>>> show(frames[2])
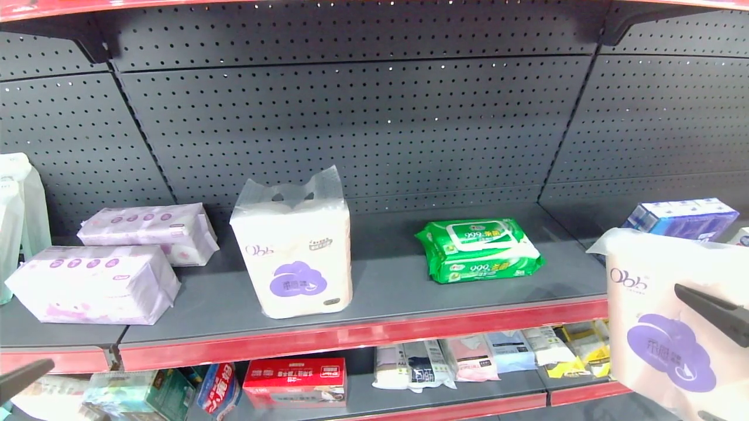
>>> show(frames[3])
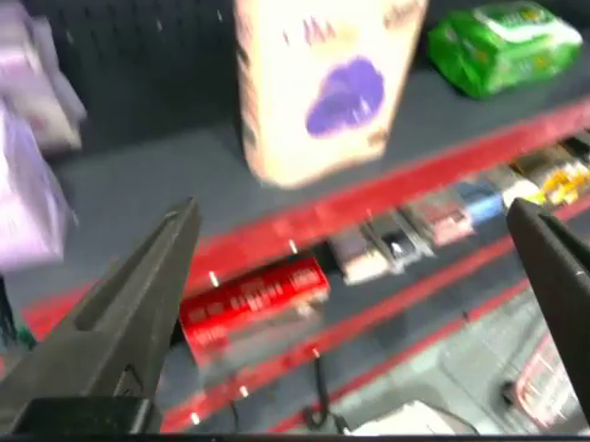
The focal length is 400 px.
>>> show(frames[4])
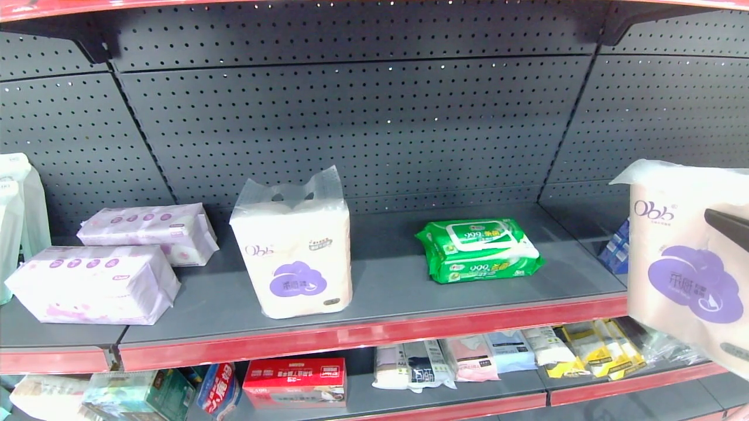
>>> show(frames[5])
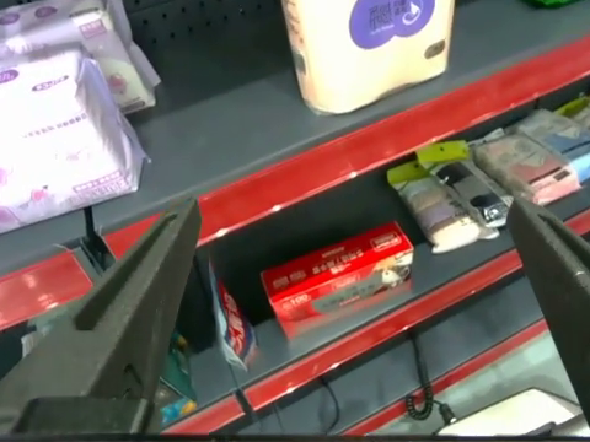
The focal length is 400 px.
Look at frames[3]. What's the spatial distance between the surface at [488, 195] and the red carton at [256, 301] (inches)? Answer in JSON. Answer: {"value_in": 22.8}
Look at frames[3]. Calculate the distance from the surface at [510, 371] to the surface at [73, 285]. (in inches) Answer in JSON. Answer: {"value_in": 49.8}
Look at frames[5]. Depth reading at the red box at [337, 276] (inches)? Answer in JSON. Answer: {"value_in": 23.3}
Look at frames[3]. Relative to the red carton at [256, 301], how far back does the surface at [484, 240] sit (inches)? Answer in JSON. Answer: {"value_in": 9.3}
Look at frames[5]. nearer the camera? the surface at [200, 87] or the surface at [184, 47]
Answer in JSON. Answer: {"value": "surface at [200, 87]"}
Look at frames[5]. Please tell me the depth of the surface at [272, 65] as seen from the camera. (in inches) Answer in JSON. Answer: {"value_in": 18.0}
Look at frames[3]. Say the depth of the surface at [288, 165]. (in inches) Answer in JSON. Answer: {"value_in": 14.8}
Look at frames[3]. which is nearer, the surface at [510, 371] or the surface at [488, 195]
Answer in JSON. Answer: {"value": "surface at [488, 195]"}
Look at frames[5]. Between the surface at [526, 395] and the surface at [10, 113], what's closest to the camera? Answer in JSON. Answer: {"value": "surface at [10, 113]"}
